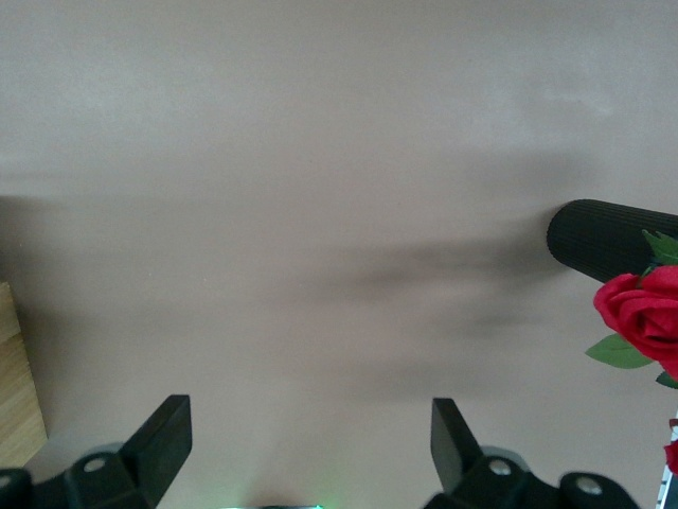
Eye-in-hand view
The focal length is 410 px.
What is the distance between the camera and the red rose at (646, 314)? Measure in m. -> About 0.228 metres from the camera.
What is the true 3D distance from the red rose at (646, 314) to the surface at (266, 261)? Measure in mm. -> Somewhere around 444 millimetres.
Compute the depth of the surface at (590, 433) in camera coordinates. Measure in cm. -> Around 66.6 centimetres.
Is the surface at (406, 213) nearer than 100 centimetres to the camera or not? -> Yes.
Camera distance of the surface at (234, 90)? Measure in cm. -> Close to 51.7 centimetres.
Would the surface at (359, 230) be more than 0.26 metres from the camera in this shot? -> Yes.
